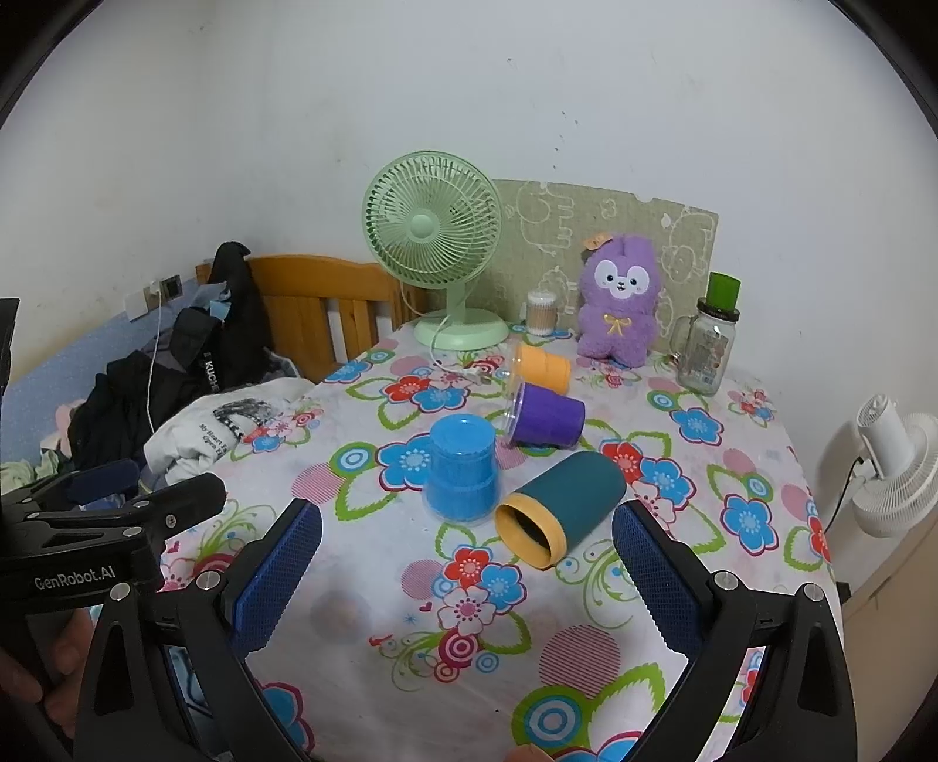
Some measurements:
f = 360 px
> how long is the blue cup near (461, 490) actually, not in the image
I'd say 92 millimetres.
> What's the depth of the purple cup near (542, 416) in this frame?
Close to 354 millimetres.
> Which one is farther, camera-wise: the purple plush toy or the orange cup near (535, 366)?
The purple plush toy is deeper.
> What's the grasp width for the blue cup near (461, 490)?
About 55 millimetres across.
